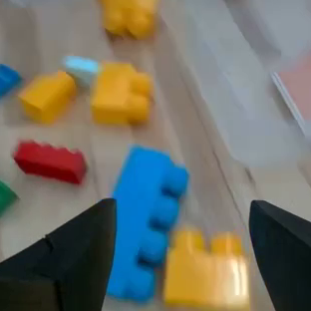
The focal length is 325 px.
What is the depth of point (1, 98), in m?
0.373
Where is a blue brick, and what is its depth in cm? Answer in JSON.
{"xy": [145, 220], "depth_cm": 27.0}
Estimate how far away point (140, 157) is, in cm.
29.9
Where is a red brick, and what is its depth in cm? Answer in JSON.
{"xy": [49, 162], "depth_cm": 29.6}
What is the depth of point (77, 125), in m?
0.352
